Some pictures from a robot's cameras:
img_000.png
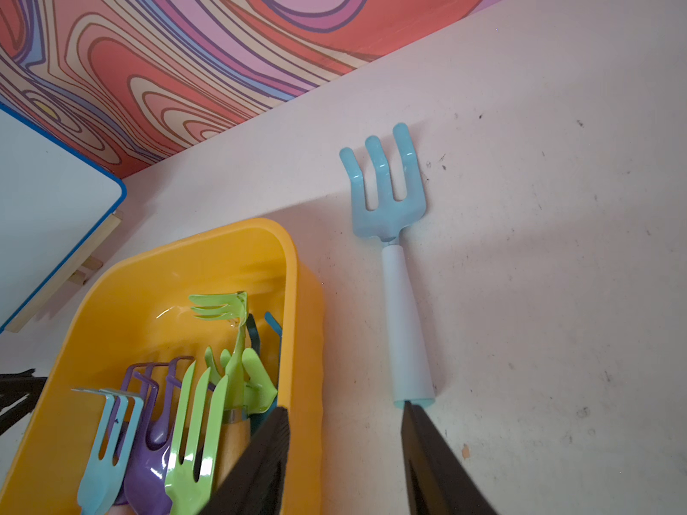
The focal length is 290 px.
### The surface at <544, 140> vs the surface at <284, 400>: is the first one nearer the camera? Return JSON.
{"result": false}

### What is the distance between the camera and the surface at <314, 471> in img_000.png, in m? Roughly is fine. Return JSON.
{"result_m": 0.18}

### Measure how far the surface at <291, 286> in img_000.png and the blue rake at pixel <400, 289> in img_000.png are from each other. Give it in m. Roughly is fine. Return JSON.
{"result_m": 0.08}

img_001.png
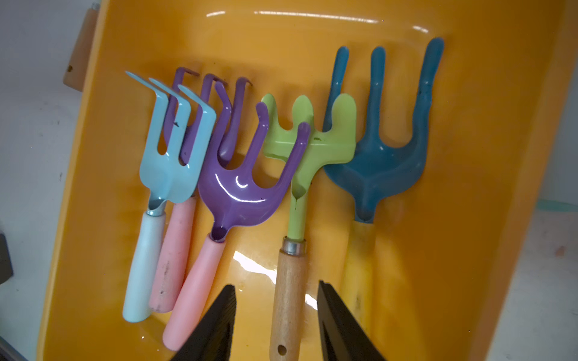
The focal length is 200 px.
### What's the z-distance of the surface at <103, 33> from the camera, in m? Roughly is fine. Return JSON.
{"result_m": 0.14}

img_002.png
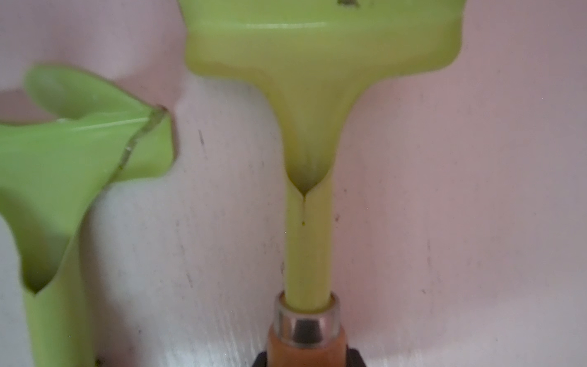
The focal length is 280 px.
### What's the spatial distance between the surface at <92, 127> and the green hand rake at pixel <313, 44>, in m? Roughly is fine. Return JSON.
{"result_m": 0.06}

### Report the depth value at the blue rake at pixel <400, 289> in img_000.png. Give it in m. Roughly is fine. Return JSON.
{"result_m": 0.20}

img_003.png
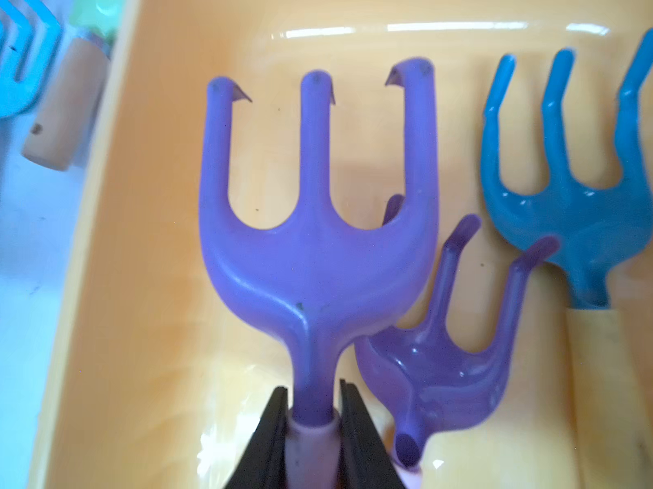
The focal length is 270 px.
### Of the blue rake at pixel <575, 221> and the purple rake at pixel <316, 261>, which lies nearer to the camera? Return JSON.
{"result": "purple rake"}

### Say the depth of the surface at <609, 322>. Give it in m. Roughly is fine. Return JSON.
{"result_m": 0.12}

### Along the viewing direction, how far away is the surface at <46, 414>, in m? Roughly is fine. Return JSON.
{"result_m": 0.09}

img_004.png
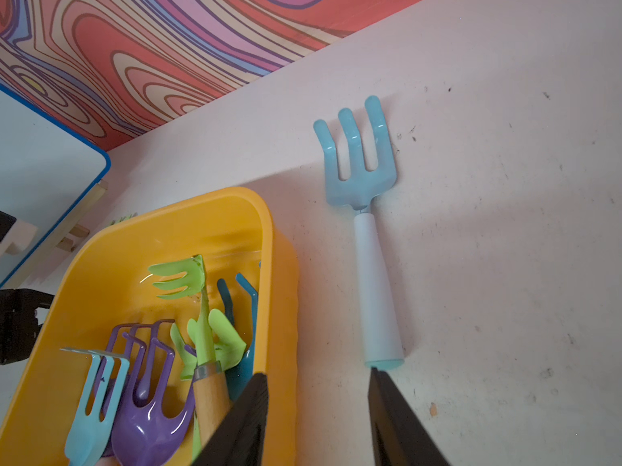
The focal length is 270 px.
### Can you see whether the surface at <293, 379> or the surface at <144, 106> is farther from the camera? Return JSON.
{"result": "surface at <144, 106>"}

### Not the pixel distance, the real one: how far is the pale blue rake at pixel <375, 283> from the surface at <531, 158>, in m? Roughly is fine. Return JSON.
{"result_m": 0.14}

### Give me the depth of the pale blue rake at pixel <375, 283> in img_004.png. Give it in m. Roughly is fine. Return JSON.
{"result_m": 0.19}

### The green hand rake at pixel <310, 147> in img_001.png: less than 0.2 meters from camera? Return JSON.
{"result": true}

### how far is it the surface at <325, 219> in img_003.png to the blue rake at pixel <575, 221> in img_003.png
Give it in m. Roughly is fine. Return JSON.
{"result_m": 0.13}

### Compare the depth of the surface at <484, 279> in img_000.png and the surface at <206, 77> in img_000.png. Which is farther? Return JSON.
{"result": "surface at <206, 77> in img_000.png"}

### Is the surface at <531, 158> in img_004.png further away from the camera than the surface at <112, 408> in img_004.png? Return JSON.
{"result": false}

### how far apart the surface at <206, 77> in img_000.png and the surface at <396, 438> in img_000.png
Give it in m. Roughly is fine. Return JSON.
{"result_m": 0.48}

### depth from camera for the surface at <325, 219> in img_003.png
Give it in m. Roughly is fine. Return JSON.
{"result_m": 0.08}

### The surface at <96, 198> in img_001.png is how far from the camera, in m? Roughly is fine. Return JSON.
{"result_m": 0.17}

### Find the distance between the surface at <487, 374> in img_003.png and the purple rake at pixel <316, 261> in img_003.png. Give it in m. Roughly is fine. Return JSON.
{"result_m": 0.11}

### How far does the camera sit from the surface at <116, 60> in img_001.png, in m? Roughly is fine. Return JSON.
{"result_m": 0.15}

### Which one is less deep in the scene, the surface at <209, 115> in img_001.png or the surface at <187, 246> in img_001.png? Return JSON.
{"result": "surface at <209, 115> in img_001.png"}

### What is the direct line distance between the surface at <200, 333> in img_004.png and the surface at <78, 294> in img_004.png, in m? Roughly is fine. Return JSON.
{"result_m": 0.16}

